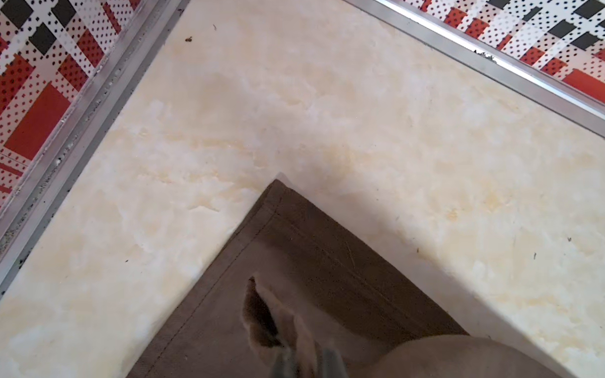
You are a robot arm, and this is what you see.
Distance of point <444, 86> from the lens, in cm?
Roughly 37.5 centimeters from the viewpoint.
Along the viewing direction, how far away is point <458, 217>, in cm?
It's 34.4 centimeters away.
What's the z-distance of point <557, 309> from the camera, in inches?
13.4 inches from the camera.
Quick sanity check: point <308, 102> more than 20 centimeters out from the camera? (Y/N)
Y
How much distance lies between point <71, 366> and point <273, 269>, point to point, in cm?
I'd say 17.2 centimeters.
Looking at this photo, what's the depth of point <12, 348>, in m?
Roughly 0.264 meters.
